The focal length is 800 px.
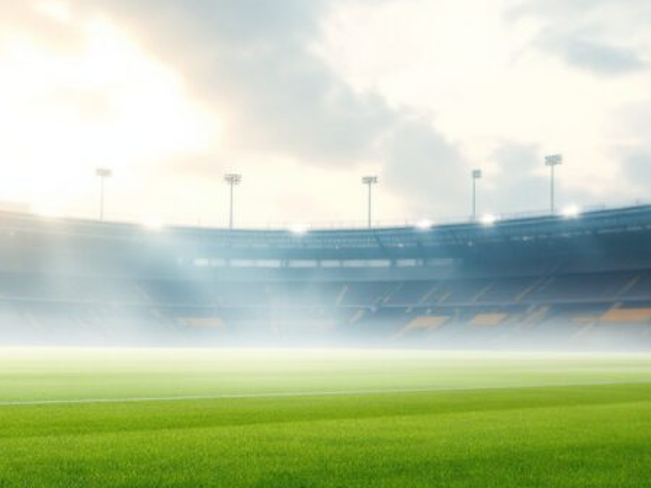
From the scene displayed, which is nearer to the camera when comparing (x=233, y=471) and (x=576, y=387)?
(x=233, y=471)

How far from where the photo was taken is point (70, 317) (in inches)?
2002

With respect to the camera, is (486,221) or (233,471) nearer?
(233,471)

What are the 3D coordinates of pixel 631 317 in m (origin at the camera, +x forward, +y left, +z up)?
(43.91, -17.08, -4.10)

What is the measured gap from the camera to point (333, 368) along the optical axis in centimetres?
1678

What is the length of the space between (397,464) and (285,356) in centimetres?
2192

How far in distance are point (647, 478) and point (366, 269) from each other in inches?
2212

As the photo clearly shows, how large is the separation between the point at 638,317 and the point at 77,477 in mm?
44183

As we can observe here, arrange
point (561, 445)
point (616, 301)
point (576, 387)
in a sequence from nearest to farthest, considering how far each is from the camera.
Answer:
point (561, 445), point (576, 387), point (616, 301)

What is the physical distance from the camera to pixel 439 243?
54.7 metres

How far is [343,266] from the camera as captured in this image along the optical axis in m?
60.5

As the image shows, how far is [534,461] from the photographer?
4124 mm

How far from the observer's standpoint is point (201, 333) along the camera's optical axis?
179ft

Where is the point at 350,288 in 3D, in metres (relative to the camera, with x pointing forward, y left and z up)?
(59.80, -1.93, -3.33)

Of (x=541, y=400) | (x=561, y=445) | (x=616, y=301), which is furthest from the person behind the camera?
(x=616, y=301)

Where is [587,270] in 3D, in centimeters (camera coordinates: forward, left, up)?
(4988, -1659, -171)

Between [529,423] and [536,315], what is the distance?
43482 millimetres

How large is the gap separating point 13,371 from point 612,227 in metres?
39.4

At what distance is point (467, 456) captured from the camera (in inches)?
168

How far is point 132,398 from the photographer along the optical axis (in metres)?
8.18

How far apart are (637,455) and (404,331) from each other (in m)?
48.6

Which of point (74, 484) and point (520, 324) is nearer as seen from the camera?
point (74, 484)

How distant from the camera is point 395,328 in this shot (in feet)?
176
